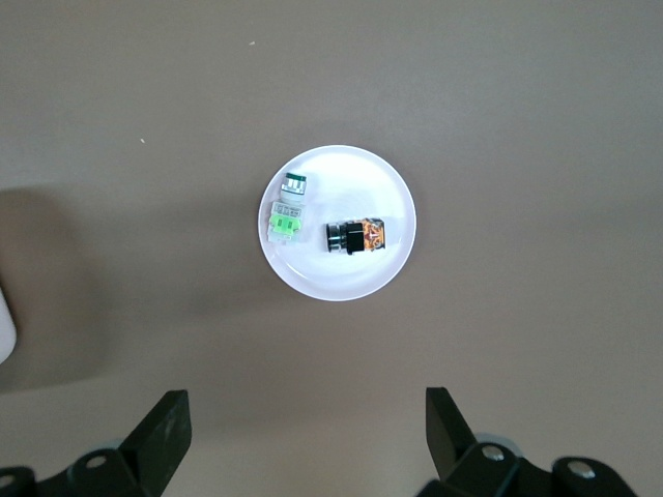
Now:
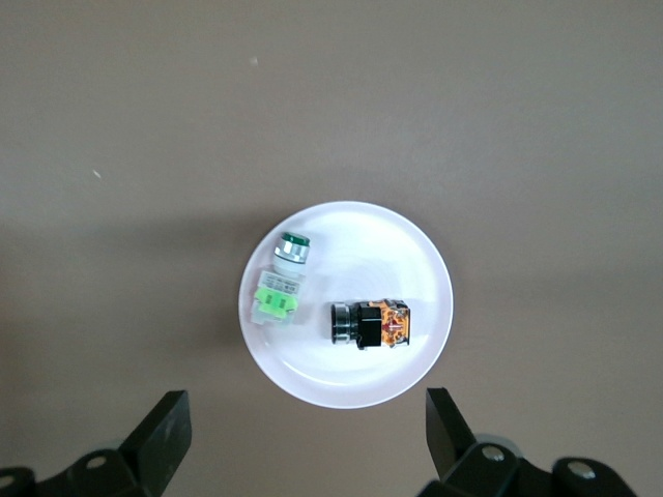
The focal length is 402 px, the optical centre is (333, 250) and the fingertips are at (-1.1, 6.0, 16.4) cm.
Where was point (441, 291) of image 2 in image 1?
[407, 209]
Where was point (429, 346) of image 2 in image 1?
[401, 251]
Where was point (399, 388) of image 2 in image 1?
[380, 283]
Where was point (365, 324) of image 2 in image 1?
[351, 235]
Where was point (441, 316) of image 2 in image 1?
[408, 227]
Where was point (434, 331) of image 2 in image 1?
[404, 240]
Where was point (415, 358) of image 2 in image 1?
[391, 261]
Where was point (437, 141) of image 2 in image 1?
[397, 94]
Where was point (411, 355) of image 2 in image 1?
[388, 259]
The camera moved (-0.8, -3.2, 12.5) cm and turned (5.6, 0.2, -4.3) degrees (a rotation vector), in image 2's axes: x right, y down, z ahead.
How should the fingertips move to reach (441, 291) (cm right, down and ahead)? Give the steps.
In image 1: (407, 209)
Lens distortion: small
With the camera's turn undone = (407, 209) rotated by (-5.6, -0.2, 4.3) degrees = (407, 254)
Parallax in y = 254 - 291 = -37 px
Pixels from centre = 254 - 250 = 4 px
Depth = (focal length * move down - pixels from centre * move ahead) / parallax = (402 * (-3.2) - 4 * 12.5) / (-37) = (-1286.4 - 50) / (-37) = -1336.4 / (-37) = 36.1 cm
Right of the camera = (x - centre x) * depth / focal length = (441 - 333) * 36.1 / 402 = 9.7 cm
Down from the camera = (y - centre y) * depth / focal length = (291 - 250) * 36.1 / 402 = 3.7 cm
From the fingertips = (right, down, depth) - fingertips = (9.7, 3.7, 36.1) - (-1.1, 6.0, 16.4) = (10.8, -2.3, 19.7) cm
Would closing now pinch that exact spot? no
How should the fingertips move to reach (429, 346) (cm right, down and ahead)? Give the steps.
In image 1: (401, 251)
Lens distortion: small
With the camera's turn undone = (401, 251) rotated by (-5.6, -0.2, 4.3) degrees = (398, 295)
Parallax in y = 295 - 346 = -51 px
Pixels from centre = 295 - 250 = 45 px
Depth = (focal length * move down - pixels from centre * move ahead) / parallax = (402 * (-3.2) - 45 * 12.5) / (-51) = (-1286.4 - 562.5) / (-51) = -1848.9 / (-51) = 36.3 cm
Right of the camera = (x - centre x) * depth / focal length = (429 - 333) * 36.3 / 402 = 8.7 cm
Down from the camera = (y - centre y) * depth / focal length = (346 - 250) * 36.3 / 402 = 8.7 cm
From the fingertips = (right, down, depth) - fingertips = (8.7, 8.7, 36.3) - (-1.1, 6.0, 16.4) = (9.8, 2.7, 19.9) cm
Would closing now pinch that exact spot? no
